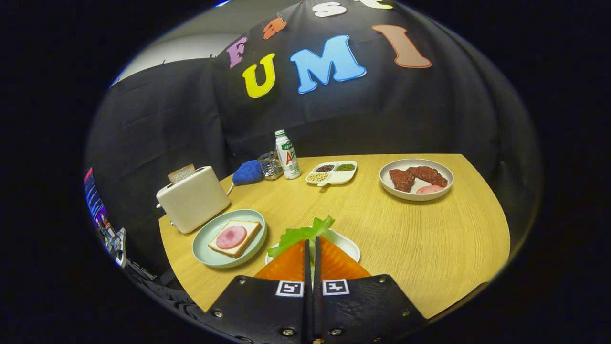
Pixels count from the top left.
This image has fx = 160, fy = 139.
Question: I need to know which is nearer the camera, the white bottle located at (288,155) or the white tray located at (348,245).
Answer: the white tray

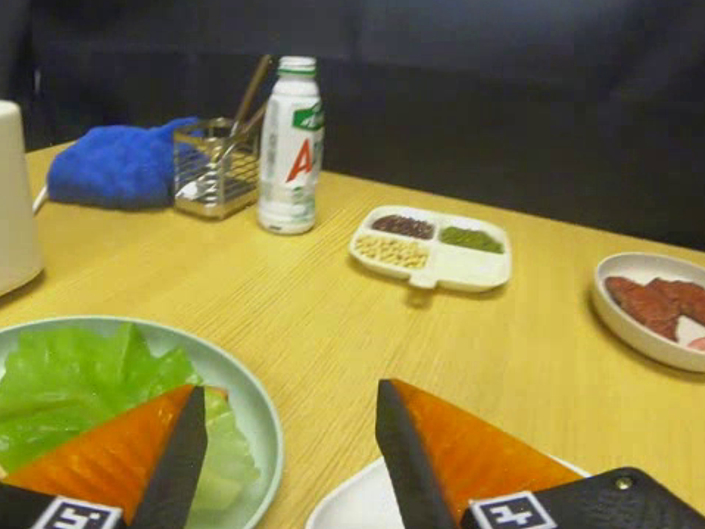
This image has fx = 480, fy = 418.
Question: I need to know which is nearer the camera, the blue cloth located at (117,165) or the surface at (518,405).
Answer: the surface at (518,405)

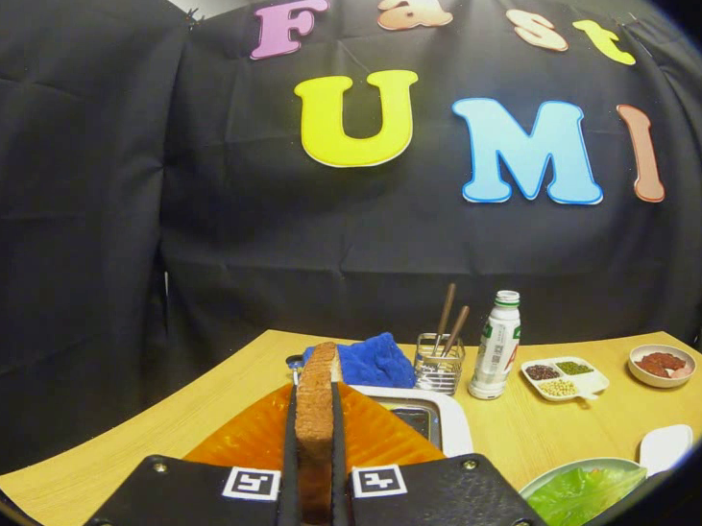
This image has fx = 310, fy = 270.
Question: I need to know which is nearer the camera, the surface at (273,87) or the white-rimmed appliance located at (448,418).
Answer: the white-rimmed appliance located at (448,418)

